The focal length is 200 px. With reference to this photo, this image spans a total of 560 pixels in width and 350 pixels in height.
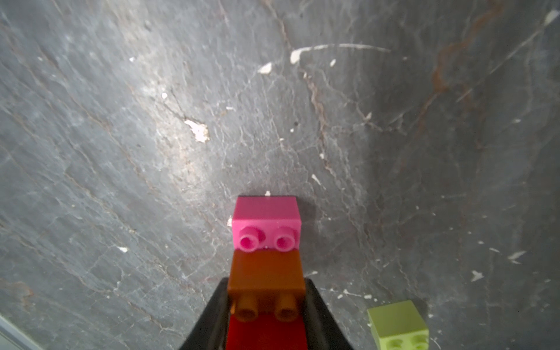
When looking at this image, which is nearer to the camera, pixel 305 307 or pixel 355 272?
pixel 305 307

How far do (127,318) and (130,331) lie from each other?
0.74 inches

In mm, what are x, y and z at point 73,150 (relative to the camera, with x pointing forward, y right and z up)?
(94, -94, 11)

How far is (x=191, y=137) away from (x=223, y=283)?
62mm

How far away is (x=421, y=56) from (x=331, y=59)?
0.035m

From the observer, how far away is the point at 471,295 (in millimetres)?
143

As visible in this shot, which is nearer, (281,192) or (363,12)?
(363,12)

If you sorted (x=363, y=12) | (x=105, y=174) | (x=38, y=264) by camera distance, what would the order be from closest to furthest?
(x=363, y=12) < (x=105, y=174) < (x=38, y=264)

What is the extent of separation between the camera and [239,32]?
73 mm

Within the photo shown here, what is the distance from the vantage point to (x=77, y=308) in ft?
0.486

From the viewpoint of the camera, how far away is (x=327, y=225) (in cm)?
11.4

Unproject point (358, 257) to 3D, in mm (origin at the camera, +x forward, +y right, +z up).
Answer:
(126, 57, -49)

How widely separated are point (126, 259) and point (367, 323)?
0.185 metres

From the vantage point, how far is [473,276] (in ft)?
0.440

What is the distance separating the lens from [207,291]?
14.0 centimetres

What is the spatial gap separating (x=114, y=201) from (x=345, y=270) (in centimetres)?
14.4

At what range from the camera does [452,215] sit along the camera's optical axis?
0.364 ft

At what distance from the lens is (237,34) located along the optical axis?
74 millimetres

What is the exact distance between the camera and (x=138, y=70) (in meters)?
0.079

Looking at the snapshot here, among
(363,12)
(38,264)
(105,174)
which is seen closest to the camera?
(363,12)

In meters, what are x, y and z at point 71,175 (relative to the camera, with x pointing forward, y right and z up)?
(0.099, -0.101, 0.000)

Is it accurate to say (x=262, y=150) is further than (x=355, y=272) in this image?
No

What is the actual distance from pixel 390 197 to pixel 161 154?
0.393ft
